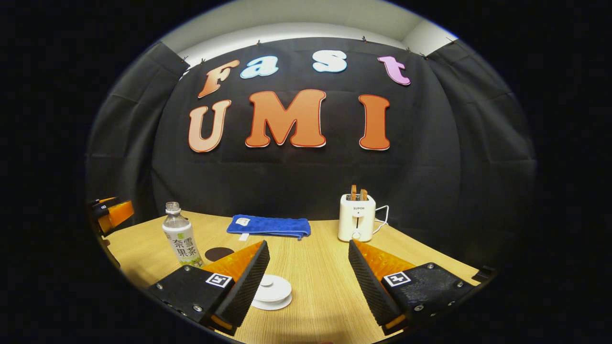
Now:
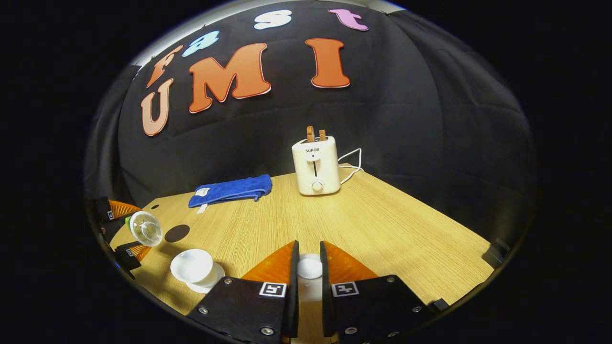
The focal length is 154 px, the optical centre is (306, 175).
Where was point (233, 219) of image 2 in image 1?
[281, 252]
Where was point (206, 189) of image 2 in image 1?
[247, 220]
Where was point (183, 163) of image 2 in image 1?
[225, 189]
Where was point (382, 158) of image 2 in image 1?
[404, 215]
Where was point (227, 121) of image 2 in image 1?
[280, 164]
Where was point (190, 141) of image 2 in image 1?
[238, 172]
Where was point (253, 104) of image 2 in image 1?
[306, 154]
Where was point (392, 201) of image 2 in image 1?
[412, 249]
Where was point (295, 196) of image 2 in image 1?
[334, 240]
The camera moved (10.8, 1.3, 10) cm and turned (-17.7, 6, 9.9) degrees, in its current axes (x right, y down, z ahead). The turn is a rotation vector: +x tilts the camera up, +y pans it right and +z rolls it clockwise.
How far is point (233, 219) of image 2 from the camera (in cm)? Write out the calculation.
Same point in image 1: (281, 252)
Lens distortion: too large to triangulate
Depth ≈ 36.6 cm
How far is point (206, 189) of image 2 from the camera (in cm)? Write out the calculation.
Same point in image 1: (247, 220)
Lens distortion: too large to triangulate
Depth ≈ 55.9 cm
